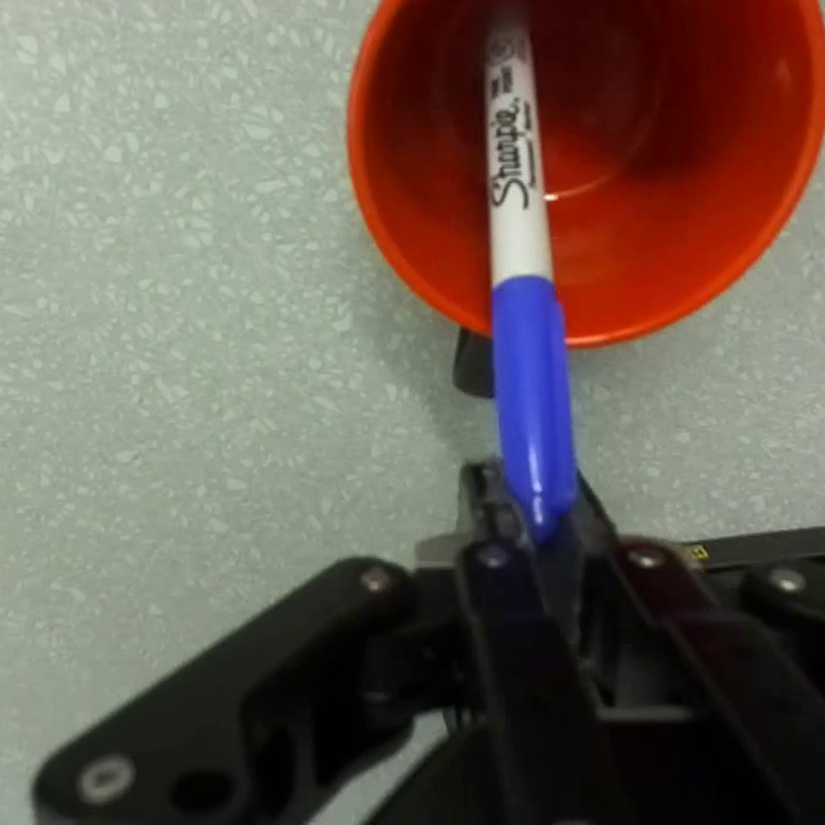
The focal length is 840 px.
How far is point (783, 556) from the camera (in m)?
0.28
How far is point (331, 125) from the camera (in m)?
0.25
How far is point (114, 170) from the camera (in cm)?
26.3
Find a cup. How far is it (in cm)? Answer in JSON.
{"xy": [682, 81], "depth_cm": 20.3}
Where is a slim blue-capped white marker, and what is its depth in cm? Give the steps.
Pixel: (528, 336)
Edge pixels: (492, 279), (551, 274)
Size in pixels = sqrt((551 - 492)**2 + (279 - 274)**2) = 59 px
True size ~ 1.2 cm
Distance from the camera = focal length * true size / size in pixels = 840 * 1.2 / 59 = 17.1 cm
